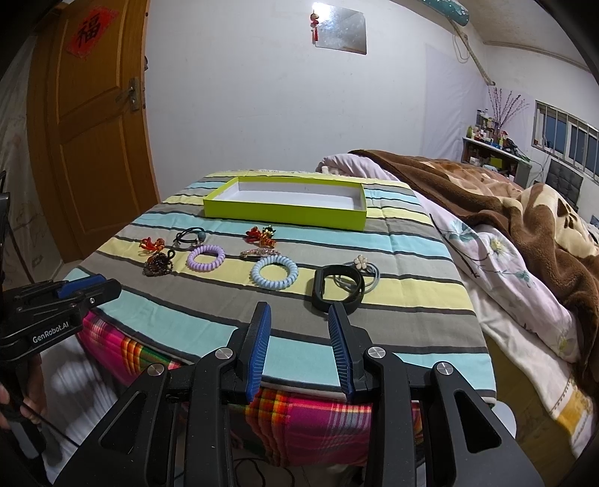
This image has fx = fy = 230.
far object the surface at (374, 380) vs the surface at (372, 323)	the surface at (372, 323)
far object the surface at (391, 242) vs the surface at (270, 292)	the surface at (391, 242)
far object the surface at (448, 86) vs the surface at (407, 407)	the surface at (448, 86)
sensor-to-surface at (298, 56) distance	107.9 cm
